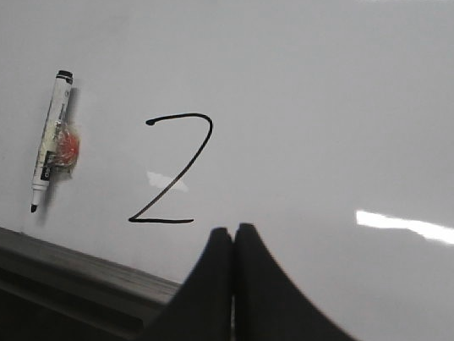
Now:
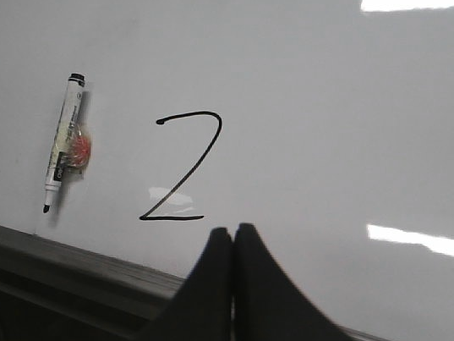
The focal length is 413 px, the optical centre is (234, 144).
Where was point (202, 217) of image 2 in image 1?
[192, 220]
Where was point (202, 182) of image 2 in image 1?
[192, 185]
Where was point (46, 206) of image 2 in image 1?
[34, 206]
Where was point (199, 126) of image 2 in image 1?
[189, 128]
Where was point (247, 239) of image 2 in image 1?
on the gripper
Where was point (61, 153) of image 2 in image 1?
[48, 152]
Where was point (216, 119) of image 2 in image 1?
[207, 122]
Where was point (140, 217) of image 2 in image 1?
[129, 219]
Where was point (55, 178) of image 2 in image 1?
[42, 178]
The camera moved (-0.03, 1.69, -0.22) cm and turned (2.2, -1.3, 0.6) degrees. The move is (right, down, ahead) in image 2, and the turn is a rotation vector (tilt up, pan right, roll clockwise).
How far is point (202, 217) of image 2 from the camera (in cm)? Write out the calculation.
Match in image 1: (192, 220)
Lens distortion: small
With the camera's turn undone = (192, 220) rotated by (-2.2, 1.3, -0.6) degrees = (202, 237)
Disparity in y = 237 - 217 = 20 px
Pixels from centre = 237 - 144 = 93 px
Depth = (focal length * move down - pixels from centre * move ahead) / disparity = (413 * 1.69 - 93 * (-0.22)) / 20 = (697.97 - (-20.46)) / 20 = 718.43 / 20 = 35.9 cm
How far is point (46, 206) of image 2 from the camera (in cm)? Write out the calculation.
Match in image 1: (34, 206)
Lens distortion: small
With the camera's turn undone = (34, 206) rotated by (-2.2, 1.3, -0.6) degrees = (45, 224)
Disparity in y = 224 - 206 = 18 px
Pixels from centre = 224 - 144 = 80 px
Depth = (focal length * move down - pixels from centre * move ahead) / disparity = (413 * 1.69 - 80 * (-0.22)) / 18 = (697.97 - (-17.6)) / 18 = 715.57 / 18 = 39.8 cm
